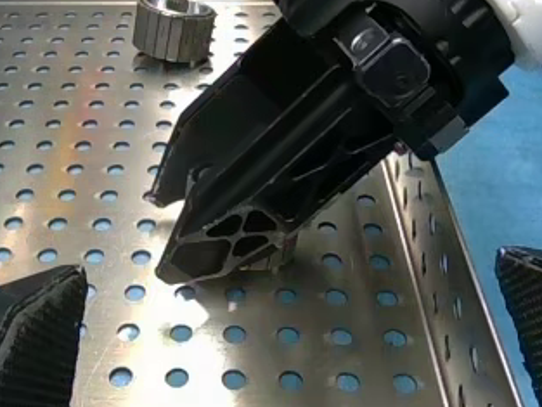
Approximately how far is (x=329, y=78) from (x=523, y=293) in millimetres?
81

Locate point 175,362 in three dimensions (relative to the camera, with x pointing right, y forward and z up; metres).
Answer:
(-0.027, 0.194, -0.045)

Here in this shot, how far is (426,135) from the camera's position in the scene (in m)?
0.162

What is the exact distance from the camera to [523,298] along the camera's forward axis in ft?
0.333

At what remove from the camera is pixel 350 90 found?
162mm

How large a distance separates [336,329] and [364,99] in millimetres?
77

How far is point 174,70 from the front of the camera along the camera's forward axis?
315mm

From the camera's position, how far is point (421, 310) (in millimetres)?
212

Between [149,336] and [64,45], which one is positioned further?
[64,45]

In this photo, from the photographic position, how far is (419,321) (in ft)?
0.686

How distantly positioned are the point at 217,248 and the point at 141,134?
3.88 inches

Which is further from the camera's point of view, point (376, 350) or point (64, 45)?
point (64, 45)

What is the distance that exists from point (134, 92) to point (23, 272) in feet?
0.363

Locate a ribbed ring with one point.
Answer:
[175, 32]

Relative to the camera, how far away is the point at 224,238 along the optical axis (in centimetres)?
18.8

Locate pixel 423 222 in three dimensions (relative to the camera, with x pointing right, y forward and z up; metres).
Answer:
(0.047, 0.216, -0.006)

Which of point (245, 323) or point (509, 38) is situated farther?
point (245, 323)

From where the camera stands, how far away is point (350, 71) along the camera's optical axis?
160 mm
